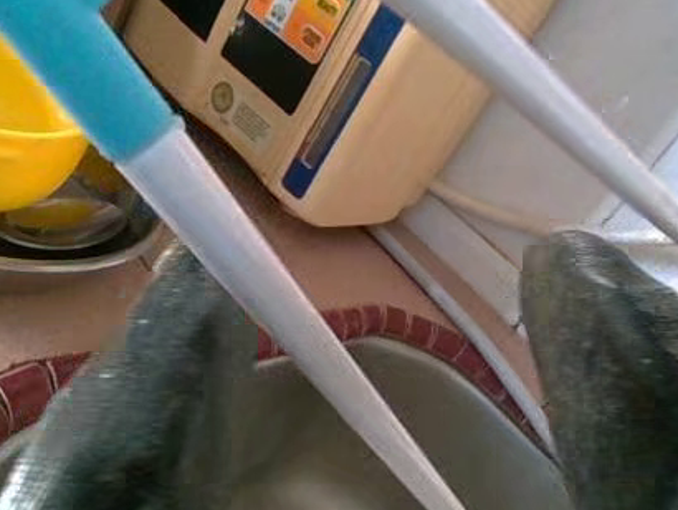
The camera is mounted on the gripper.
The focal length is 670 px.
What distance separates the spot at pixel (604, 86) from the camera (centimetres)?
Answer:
44.5cm
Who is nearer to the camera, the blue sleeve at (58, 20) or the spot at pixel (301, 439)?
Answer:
the blue sleeve at (58, 20)
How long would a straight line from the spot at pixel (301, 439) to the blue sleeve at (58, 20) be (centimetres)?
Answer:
37.8cm
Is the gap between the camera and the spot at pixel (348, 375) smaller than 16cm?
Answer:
yes
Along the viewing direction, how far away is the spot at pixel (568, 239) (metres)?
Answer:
0.095m
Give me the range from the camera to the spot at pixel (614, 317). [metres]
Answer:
0.076m
